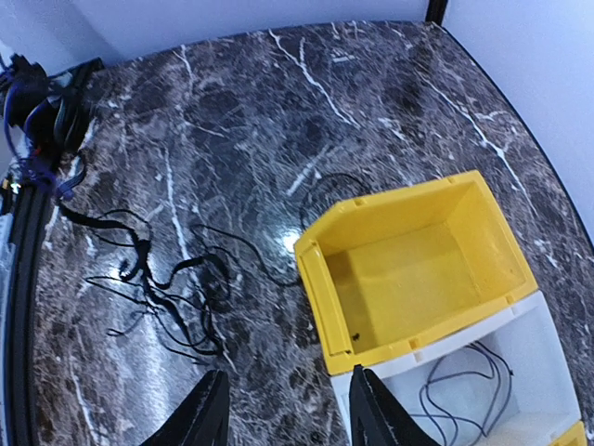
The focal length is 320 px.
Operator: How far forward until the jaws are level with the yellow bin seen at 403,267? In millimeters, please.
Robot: Projected onto the approach axis, the distance from the fingertips to the yellow bin seen at 403,267 comes to 186 mm.
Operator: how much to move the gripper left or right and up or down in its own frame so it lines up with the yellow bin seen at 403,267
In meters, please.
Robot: Aligning the claw with the yellow bin seen at 403,267 in the tool frame takes 0.111 m right and 0.078 m down.
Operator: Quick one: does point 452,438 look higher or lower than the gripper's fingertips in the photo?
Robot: In the photo, point 452,438 appears lower than the gripper's fingertips.
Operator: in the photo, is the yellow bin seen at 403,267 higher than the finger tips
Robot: Yes.
